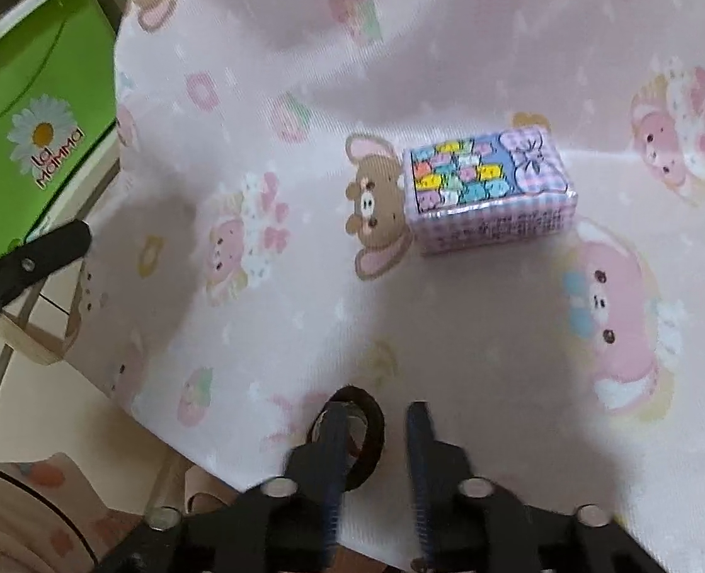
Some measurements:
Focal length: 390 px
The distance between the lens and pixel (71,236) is 5.5 in.
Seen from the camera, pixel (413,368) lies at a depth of 5.8 in.
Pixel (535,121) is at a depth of 6.8 in.
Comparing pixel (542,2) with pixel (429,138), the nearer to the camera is pixel (542,2).
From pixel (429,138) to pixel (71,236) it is 7.5 in.
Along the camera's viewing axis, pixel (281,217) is 8.9 in out.
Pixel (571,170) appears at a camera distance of 6.8 in.
